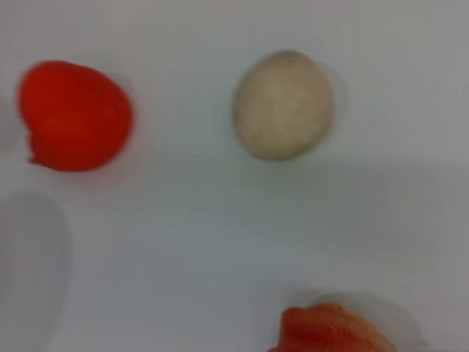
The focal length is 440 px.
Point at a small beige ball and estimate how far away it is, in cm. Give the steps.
Position in the image: (283, 102)
Opposite edges: (241, 141), (323, 72)
Size in pixels = √((323 - 241)² + (141 - 72)²) = 107 px
Real size ≈ 5.7 cm
Depth = focal length × real size / size in pixels = 440 × 5.7 / 107 = 23.4 cm
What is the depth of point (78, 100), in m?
0.29
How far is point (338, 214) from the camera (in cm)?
23.7
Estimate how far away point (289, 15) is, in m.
0.30
